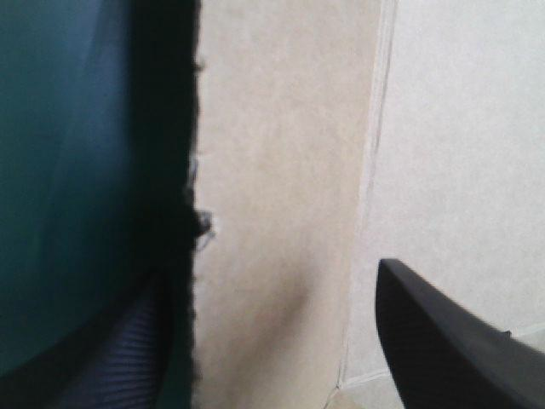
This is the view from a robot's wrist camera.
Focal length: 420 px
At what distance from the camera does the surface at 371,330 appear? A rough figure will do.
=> Around 193 mm
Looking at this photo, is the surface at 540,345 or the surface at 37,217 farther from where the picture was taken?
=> The surface at 540,345
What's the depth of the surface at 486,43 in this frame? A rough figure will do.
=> Around 183 mm
